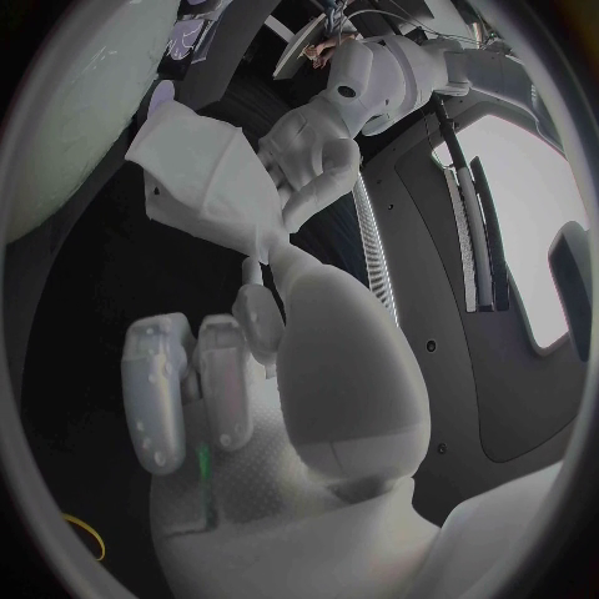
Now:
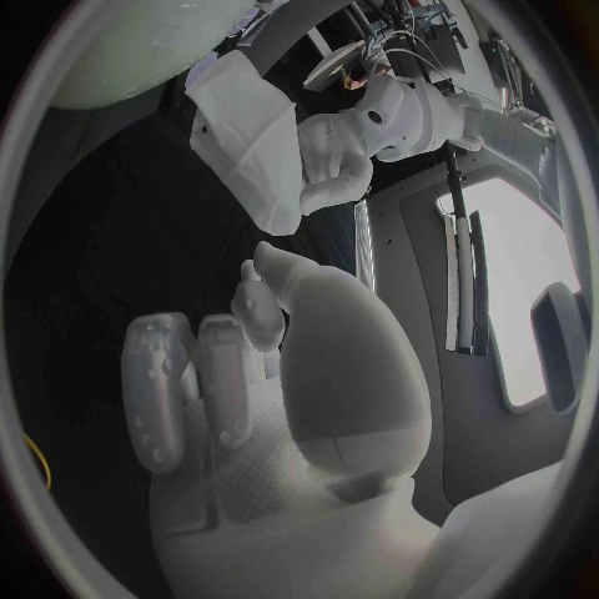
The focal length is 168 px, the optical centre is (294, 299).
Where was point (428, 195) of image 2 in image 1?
[422, 149]
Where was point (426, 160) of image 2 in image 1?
[415, 117]
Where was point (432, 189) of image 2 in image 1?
[425, 141]
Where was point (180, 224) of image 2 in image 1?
[177, 254]
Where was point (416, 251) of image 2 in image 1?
[420, 211]
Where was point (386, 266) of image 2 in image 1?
[392, 233]
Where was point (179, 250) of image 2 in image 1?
[181, 280]
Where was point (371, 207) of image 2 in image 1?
[367, 176]
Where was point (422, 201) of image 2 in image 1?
[417, 157]
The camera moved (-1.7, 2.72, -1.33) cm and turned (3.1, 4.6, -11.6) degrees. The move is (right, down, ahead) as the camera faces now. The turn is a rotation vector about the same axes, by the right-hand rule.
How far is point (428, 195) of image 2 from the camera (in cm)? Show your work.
Match in image 1: (422, 149)
Lens distortion: too large to triangulate
Depth ~ 170.2 cm
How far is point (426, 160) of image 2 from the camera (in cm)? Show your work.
Match in image 1: (415, 117)
Lens distortion: too large to triangulate
Depth ~ 180.9 cm
